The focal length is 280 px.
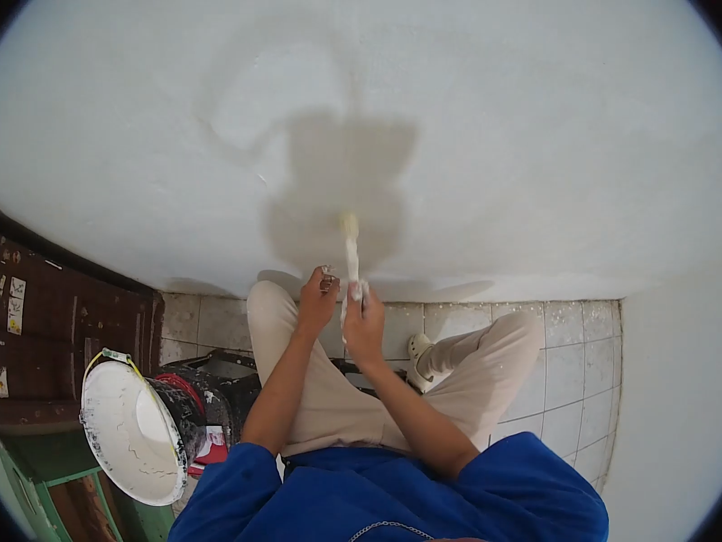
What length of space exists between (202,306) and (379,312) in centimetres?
94.7

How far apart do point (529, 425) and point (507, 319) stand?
33.00 inches

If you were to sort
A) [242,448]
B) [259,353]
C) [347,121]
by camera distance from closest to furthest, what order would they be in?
[347,121] < [242,448] < [259,353]

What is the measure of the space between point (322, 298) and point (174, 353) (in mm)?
927

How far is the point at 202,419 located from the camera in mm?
481

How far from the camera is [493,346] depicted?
1.608 ft

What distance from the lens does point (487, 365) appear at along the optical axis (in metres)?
0.47

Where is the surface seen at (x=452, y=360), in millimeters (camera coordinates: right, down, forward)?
(252, 246, 706)

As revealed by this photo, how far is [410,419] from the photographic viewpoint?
34.9cm

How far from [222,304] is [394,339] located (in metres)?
0.71

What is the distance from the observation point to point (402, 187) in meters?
0.31

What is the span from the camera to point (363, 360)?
375 millimetres

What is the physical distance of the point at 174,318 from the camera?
39.46 inches

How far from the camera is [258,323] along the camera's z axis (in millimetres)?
523

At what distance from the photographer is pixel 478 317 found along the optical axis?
3.546 ft

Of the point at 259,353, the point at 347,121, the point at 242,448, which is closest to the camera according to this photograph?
the point at 347,121

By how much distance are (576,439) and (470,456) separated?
1.27 meters

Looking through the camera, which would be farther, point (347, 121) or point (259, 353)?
point (259, 353)

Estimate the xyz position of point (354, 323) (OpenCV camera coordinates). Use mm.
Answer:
(-9, 70, 371)

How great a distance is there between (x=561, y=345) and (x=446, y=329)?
0.66 metres

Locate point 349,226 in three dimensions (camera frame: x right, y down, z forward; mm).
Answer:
(-15, -59, 368)

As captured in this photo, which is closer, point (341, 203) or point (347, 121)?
point (347, 121)
